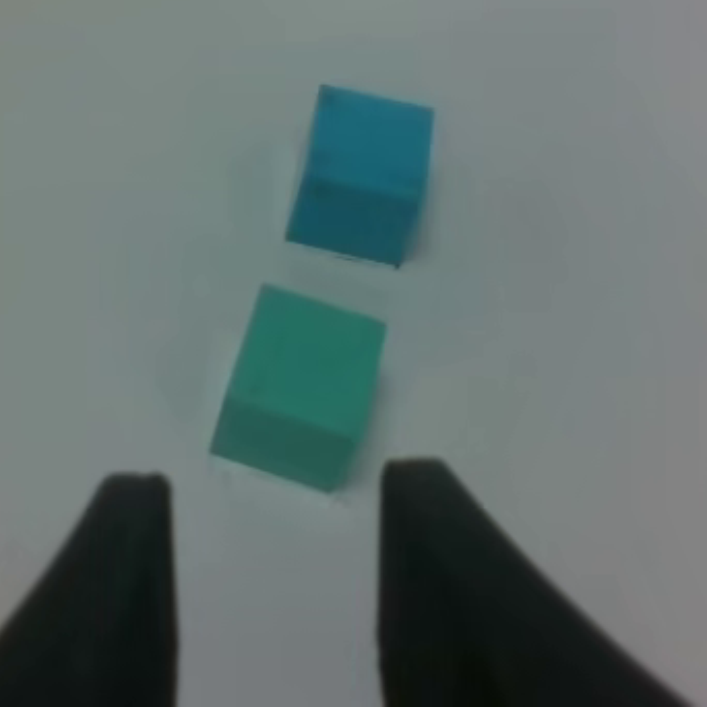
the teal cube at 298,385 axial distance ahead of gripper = 0.21 m
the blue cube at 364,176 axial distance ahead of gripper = 0.28 m
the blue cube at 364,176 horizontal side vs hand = right
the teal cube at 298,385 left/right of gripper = right
